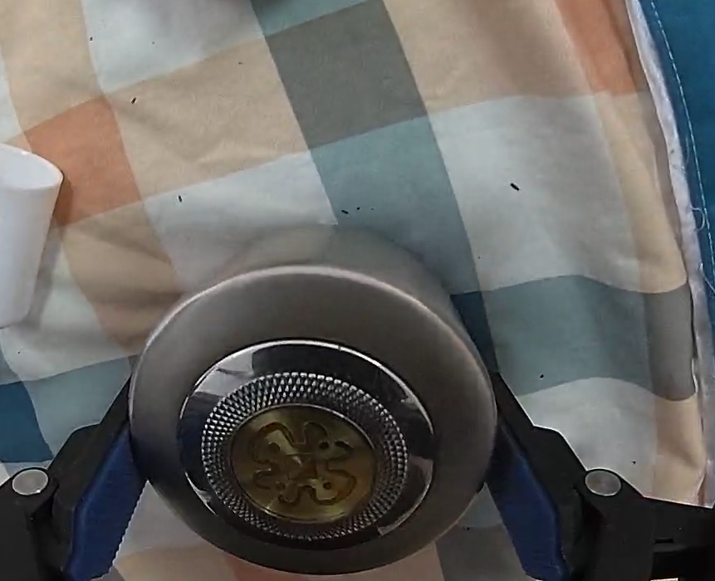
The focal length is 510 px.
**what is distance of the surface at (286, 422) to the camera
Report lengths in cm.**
The camera is 7.8 cm from the surface at (286, 422).

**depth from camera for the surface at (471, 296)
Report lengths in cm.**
I'd estimate 12.0 cm.

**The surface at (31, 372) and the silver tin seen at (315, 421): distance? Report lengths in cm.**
Straight line: 10.9 cm.

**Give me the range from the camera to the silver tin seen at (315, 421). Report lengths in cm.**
7.8 cm from the camera.

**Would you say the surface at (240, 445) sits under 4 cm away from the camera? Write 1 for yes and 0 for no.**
0

